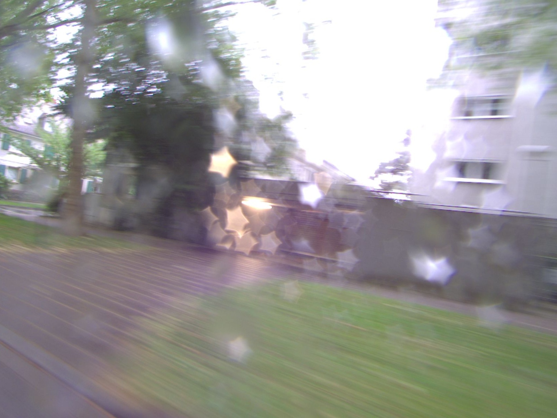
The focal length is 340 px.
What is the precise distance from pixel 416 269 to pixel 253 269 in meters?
4.56

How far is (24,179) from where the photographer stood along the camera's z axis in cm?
3619

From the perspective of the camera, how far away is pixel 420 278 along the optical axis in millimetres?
9490

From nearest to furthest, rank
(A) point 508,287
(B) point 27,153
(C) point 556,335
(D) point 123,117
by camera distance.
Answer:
(C) point 556,335 < (A) point 508,287 < (D) point 123,117 < (B) point 27,153

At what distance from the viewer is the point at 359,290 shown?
7941 millimetres

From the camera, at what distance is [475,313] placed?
264 inches

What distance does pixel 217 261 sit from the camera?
10.4 metres

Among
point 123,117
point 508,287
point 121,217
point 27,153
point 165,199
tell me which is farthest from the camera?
point 27,153

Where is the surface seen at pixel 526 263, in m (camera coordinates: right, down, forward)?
(6.93, 1.47, 9.55)

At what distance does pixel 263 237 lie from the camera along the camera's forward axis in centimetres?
1648

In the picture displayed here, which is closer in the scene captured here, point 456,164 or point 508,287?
point 508,287

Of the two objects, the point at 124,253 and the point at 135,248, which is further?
the point at 135,248

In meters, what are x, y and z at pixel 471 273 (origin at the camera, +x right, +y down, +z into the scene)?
(5.02, 1.61, 8.90)

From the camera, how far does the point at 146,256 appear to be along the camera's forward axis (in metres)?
9.48

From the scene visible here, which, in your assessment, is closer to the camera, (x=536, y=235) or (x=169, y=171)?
(x=536, y=235)

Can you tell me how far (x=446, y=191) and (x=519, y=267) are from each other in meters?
6.51

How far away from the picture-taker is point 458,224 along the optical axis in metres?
10.5

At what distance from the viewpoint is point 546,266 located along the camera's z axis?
34.0 feet

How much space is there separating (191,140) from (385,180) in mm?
28114

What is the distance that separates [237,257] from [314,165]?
16.9 m

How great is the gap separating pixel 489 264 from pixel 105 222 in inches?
620

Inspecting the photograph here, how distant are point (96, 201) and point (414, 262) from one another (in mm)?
14859

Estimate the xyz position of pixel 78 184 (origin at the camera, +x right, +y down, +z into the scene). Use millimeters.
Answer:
(-6086, -720, 10498)
